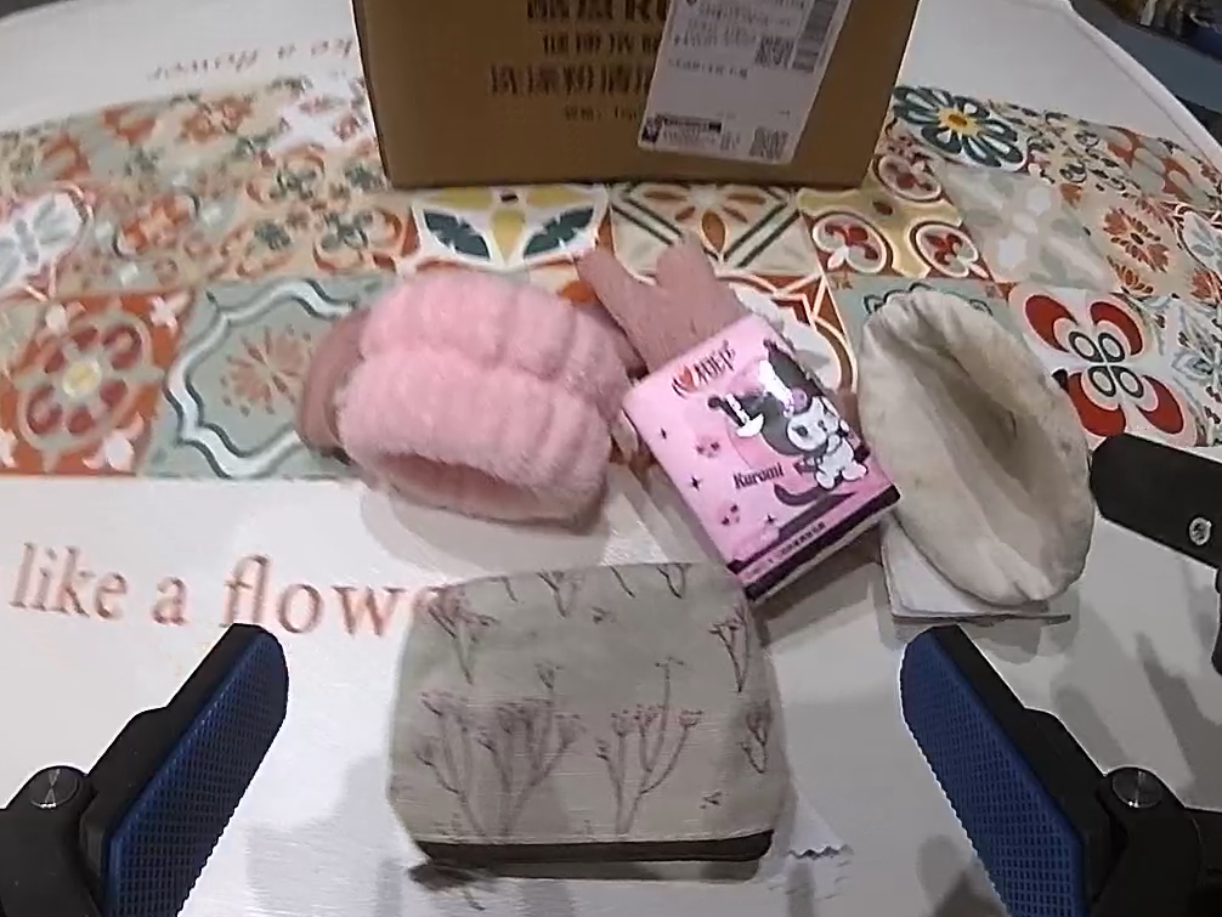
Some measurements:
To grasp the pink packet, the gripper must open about 5.0 centimeters.
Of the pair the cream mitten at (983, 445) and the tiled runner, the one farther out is the tiled runner.
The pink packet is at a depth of 20.2 centimeters.
